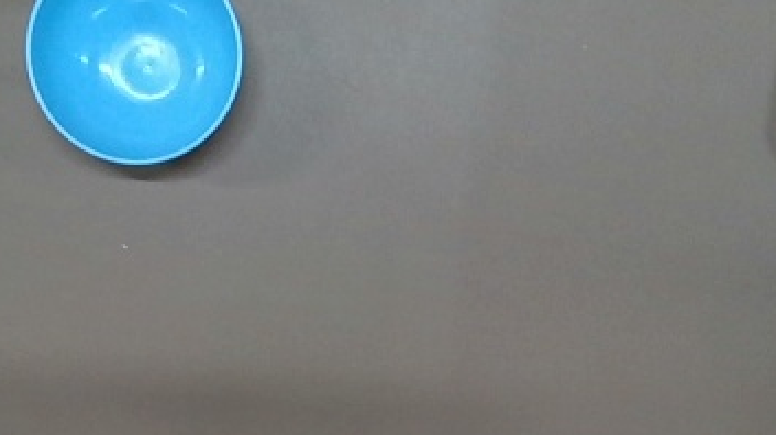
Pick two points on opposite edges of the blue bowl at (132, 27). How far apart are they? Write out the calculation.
Physical size ≈ 13.3 cm
Edges: (27, 52), (240, 52)
Apparent size = 240 − 27 = 213 px
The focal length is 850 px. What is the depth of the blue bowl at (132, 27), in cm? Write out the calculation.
Depth = focal length × physical size / apparent size = 850 × 13.3 / 213 = 53.1 cm
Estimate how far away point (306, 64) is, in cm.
57.7
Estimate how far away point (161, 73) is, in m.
0.567
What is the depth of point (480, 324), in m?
0.608
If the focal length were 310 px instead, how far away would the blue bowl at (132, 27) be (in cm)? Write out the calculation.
Depth = focal length × physical size / apparent size = 310 × 13.3 / 213 = 19.4 cm
